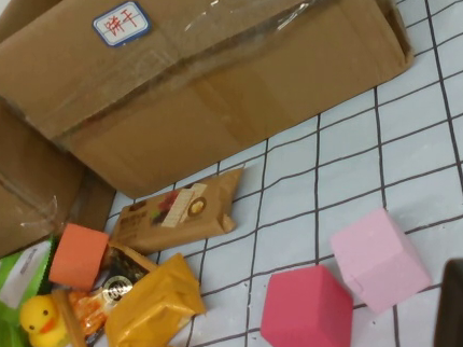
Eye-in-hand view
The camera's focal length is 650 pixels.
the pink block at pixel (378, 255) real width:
4.3 cm
